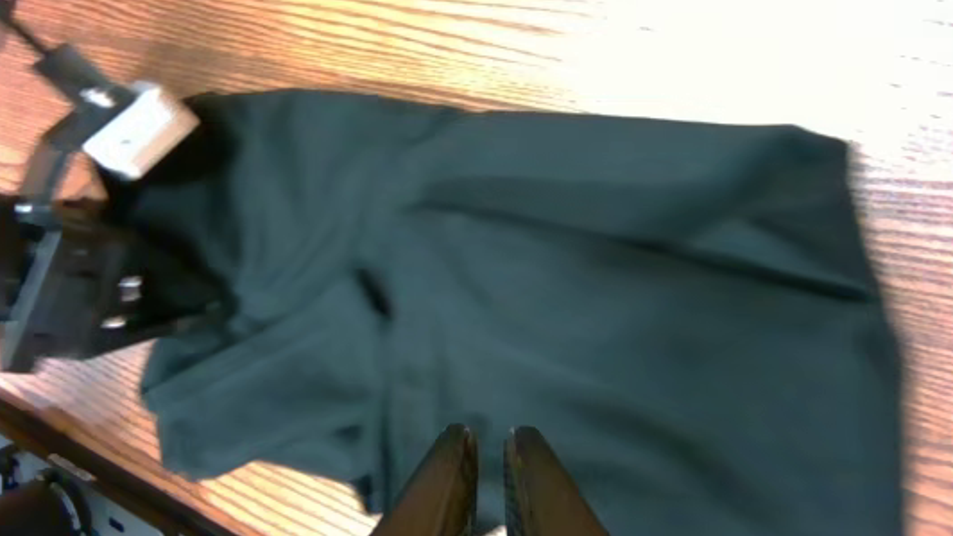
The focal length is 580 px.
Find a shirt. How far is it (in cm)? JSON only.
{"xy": [618, 264], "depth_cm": 24.9}
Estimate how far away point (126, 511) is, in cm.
37.4
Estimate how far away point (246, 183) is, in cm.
32.5
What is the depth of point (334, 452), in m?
0.323
